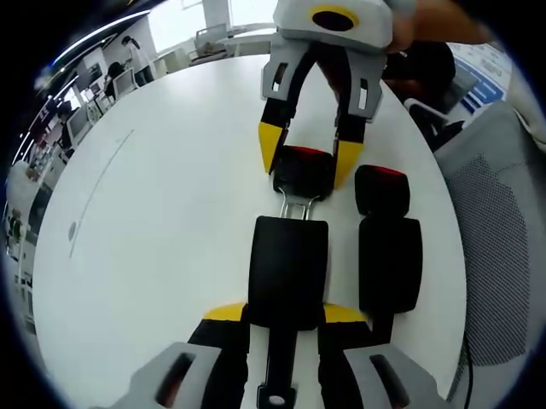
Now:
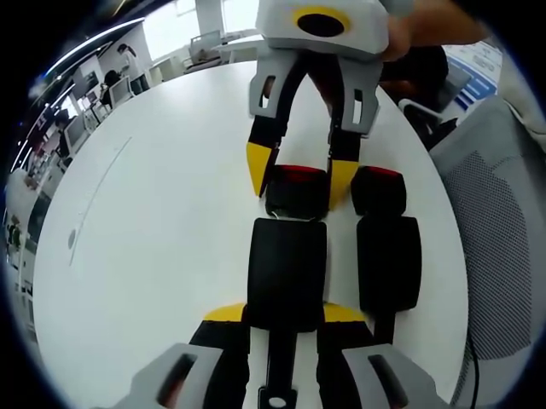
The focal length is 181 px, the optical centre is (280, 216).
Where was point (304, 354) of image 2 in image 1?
[305, 351]
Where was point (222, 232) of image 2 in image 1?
[223, 227]
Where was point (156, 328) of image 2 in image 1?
[156, 322]
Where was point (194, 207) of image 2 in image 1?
[196, 201]
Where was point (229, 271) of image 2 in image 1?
[230, 266]
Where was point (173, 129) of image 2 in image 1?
[177, 122]
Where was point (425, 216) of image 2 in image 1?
[427, 217]
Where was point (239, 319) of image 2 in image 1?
[238, 319]
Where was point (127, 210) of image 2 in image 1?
[129, 202]
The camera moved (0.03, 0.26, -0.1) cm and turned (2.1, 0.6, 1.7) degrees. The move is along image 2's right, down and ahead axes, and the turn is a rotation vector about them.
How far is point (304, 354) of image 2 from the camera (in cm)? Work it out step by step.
In image 1: (305, 351)
Lens distortion: too large to triangulate
Estimated depth ≈ 10.4 cm
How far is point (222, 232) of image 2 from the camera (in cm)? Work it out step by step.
In image 1: (223, 227)
Lens distortion: small
With the camera's turn undone = (223, 227) rotated by (-2.1, -0.6, -1.7) degrees = (221, 235)
Shift in y = 235 − 232 = 3 px, too small to triangulate
Estimated depth ≈ 15.3 cm
